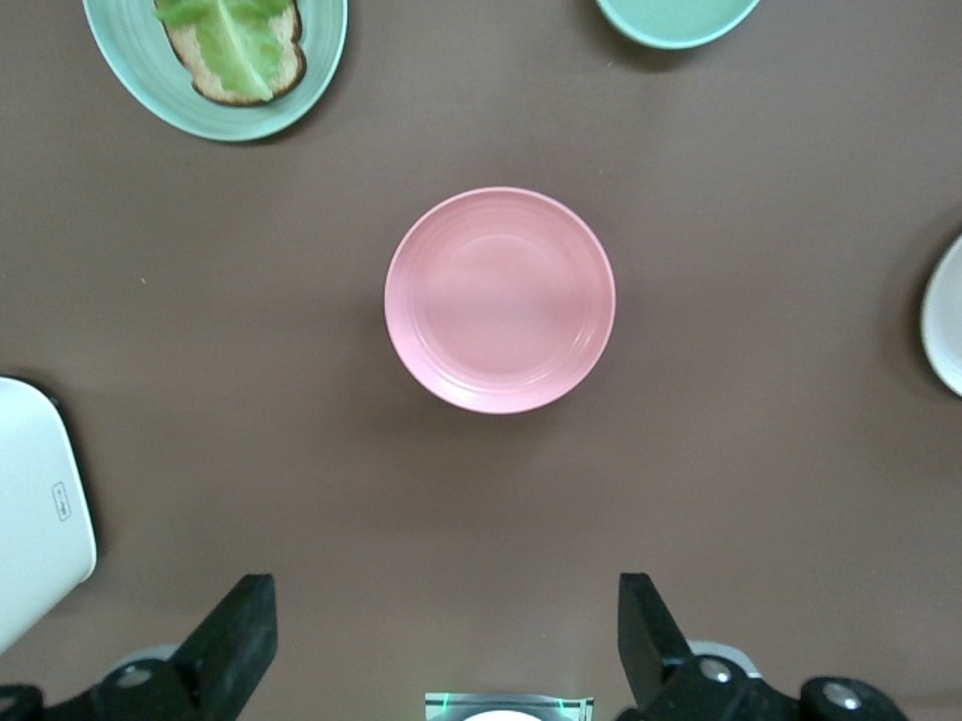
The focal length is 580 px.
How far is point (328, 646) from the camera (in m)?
0.648
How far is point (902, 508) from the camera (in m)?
0.581
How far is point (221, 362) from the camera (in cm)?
54.8
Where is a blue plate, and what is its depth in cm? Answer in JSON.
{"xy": [128, 33], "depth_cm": 45.3}
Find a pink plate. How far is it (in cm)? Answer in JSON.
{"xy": [499, 292], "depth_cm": 52.2}
